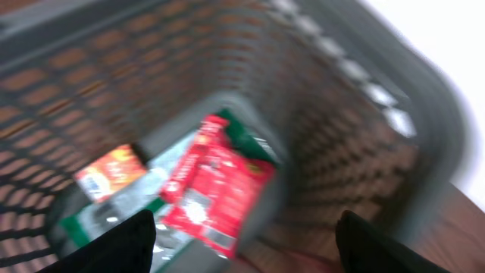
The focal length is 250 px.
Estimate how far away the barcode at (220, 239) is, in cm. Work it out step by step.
Real size ≈ 4.4 cm
Endpoints: (204, 232), (232, 244)
Size in pixels = √((232 − 204)² + (244 − 232)²) = 30 px
Distance = focal length × real size / size in pixels = 250 × 4.4 / 30 = 36.7 cm
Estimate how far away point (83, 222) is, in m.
0.336
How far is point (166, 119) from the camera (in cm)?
39.9
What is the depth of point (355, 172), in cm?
28.8
